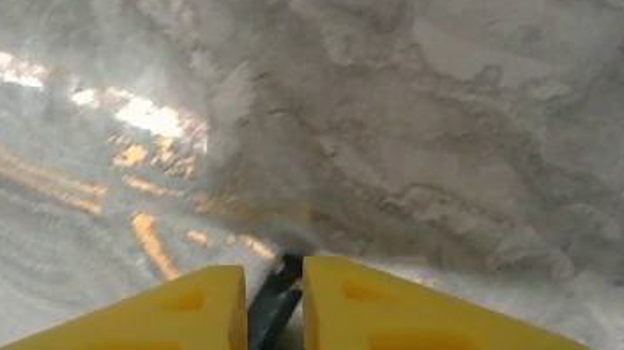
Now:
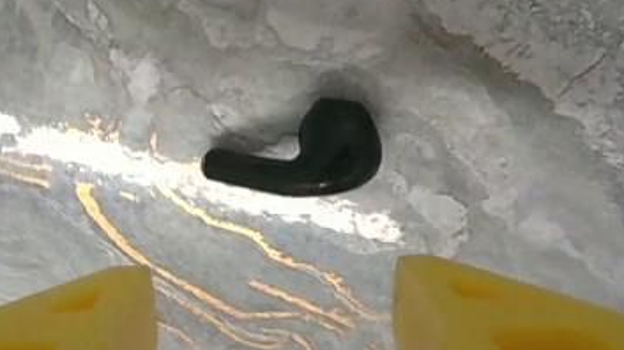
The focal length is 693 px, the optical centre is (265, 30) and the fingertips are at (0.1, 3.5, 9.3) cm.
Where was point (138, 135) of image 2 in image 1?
[219, 165]
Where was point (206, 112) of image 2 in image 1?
[313, 146]
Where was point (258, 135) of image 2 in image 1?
[380, 182]
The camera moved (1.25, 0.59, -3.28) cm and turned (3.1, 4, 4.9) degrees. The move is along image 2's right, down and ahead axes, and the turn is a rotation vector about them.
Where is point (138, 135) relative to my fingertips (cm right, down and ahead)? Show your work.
Same point in image 1: (219, 165)
Lens distortion: small
Corrected for the turn = (219, 165) rotated by (-3.1, -4, -4.9) degrees = (183, 211)
Parallax in y = 211 - 135 = 76 px
Pixels from centre = 211 - 30 = 181 px
Depth = (focal length * move down - pixels from centre * move ahead) / parallax = (693 * 0.59 - 181 * (-3.28)) / 76 = (408.87 - (-593.68)) / 76 = 1002.55 / 76 = 13.2 cm
Right of the camera = (x - centre x) * depth / focal length = (138 - 265) * 13.2 / 693 = -2.4 cm
Down from the camera = (y - centre y) * depth / focal length = (135 - 30) * 13.2 / 693 = 2.0 cm
From the fingertips = (right, down, depth) - fingertips = (-2.4, 2.0, 13.2) - (0.1, 3.5, 9.3) = (-2.5, -1.5, 3.9) cm
Between the fingers? no
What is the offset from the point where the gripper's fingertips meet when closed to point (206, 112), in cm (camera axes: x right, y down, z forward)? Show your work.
Same point in image 1: (313, 146)
Lens distortion: small
Corrected for the turn = (313, 146) rotated by (-3.1, -4, -4.9) degrees = (276, 182)
Parallax in x = 276 - 206 = 70 px
Pixels from centre = 276 - 265 = 11 px
Depth = (focal length * move right - pixels from centre * move ahead) / parallax = (693 * 1.25 - 11 * (-3.28)) / 70 = (866.25 - (-36.08)) / 70 = 902.33 / 70 = 12.9 cm
Right of the camera = (x - centre x) * depth / focal length = (206 - 265) * 12.9 / 693 = -1.1 cm
Down from the camera = (y - centre y) * depth / focal length = (112 - 30) * 12.9 / 693 = 1.5 cm
From the fingertips = (right, down, depth) - fingertips = (-1.1, 1.5, 12.9) - (0.1, 3.5, 9.3) = (-1.2, -2.0, 3.6) cm
Between the fingers? no
